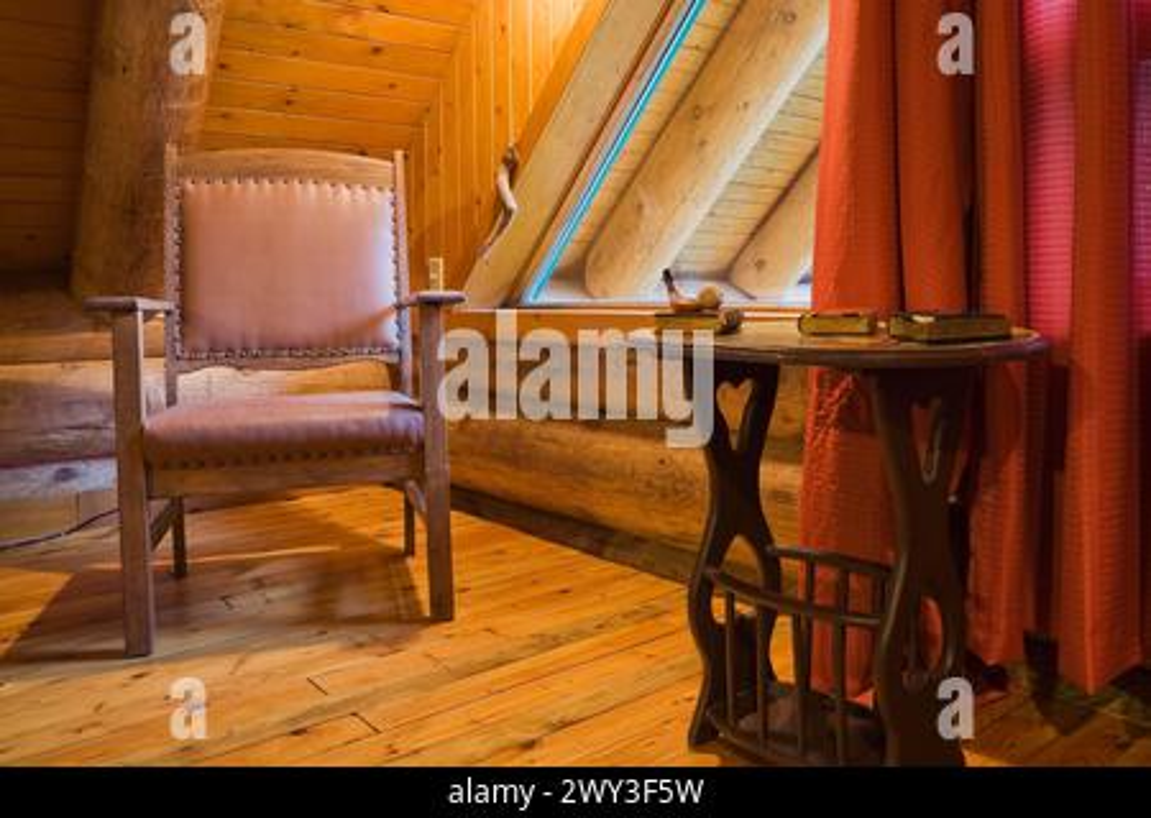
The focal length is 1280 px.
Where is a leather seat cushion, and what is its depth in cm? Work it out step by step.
Location: (285, 430)
Edge pixels: (144, 438), (423, 420)
Size in pixels = √((423 - 144)² + (438 - 420)²) = 280 px
Physical size ≈ 52.3 cm
Distance = focal length × physical size / size in pixels = 1280 × 52.3 / 280 = 239.1 cm
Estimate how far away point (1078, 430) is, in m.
1.925
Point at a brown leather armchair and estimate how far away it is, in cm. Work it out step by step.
Location: (277, 310)
Edge pixels: (149, 653), (318, 157)
Size in pixels = √((318 - 149)² + (653 - 157)²) = 524 px
Physical size ≈ 112.7 cm
Distance = focal length × physical size / size in pixels = 1280 × 112.7 / 524 = 275.3 cm
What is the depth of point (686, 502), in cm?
285.4
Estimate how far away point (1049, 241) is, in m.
1.969
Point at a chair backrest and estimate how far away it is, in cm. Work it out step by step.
Location: (285, 259)
Edge pixels: (167, 246), (407, 272)
Size in pixels = √((407 - 167)² + (272 - 246)²) = 241 px
Physical size ≈ 52.7 cm
Distance = focal length × physical size / size in pixels = 1280 × 52.7 / 241 = 279.9 cm
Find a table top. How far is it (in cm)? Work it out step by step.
Location: (868, 348)
Edge pixels: (717, 346), (1044, 351)
Size in pixels = √((1044 - 717)² + (351 - 346)²) = 327 px
Physical size ≈ 44.5 cm
Distance = focal length × physical size / size in pixels = 1280 × 44.5 / 327 = 174.2 cm
